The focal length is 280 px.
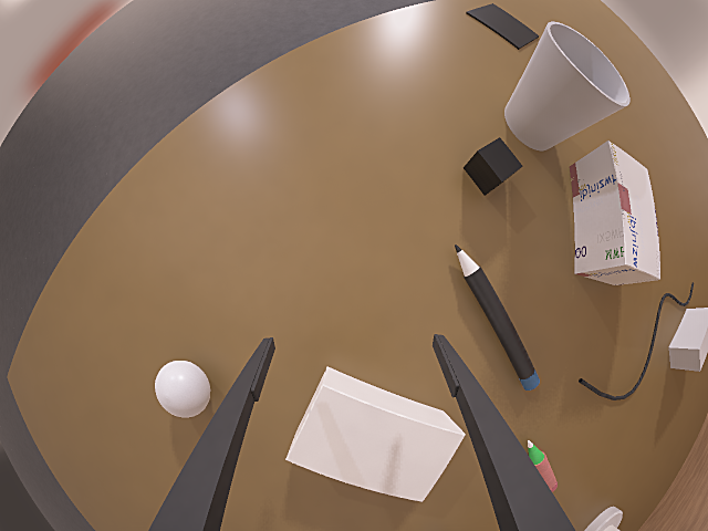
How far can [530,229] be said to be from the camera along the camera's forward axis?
208mm

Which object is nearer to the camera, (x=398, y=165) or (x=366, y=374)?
(x=366, y=374)

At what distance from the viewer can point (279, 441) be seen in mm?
178

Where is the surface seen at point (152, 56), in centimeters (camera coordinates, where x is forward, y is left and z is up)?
(126.5, 152.0, 157.0)

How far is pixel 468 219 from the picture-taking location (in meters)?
0.206

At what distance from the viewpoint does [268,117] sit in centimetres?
21.4

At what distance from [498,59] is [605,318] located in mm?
317

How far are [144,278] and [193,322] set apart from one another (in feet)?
0.211

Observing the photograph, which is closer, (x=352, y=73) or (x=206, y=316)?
(x=206, y=316)

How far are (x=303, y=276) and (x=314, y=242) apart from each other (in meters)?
0.025

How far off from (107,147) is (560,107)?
6.857 feet

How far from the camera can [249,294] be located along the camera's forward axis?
193 mm

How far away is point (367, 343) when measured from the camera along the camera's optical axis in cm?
19.1

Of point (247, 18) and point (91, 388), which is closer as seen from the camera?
point (91, 388)

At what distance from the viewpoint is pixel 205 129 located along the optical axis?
0.692 ft

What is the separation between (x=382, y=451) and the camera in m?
0.138

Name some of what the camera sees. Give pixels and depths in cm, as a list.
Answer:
- ball (183, 388): 14.5 cm
- cup (563, 90): 13.4 cm
- marker (499, 321): 18.2 cm
- cube (492, 166): 18.1 cm
- box (374, 438): 14.0 cm

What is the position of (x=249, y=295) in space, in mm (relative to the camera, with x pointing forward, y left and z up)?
(193, 77, -22)
